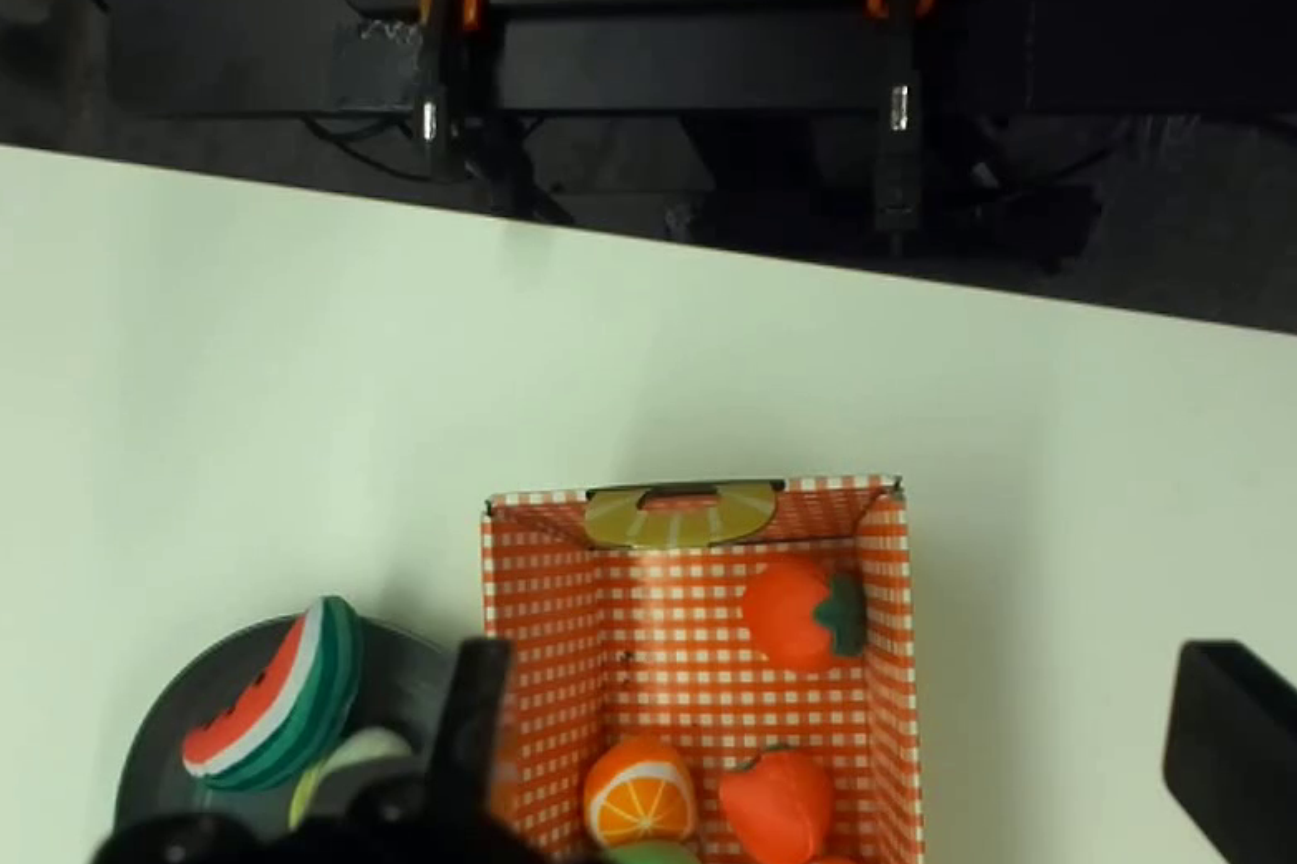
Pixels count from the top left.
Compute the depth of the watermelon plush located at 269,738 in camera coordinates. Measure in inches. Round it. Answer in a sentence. Seen from the camera, the watermelon plush located at 269,738 lies at a depth of 23 inches.
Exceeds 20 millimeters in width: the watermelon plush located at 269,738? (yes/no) Yes
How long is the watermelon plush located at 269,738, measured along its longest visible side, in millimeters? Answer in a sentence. The real-world length of the watermelon plush located at 269,738 comes to approximately 105 millimeters.
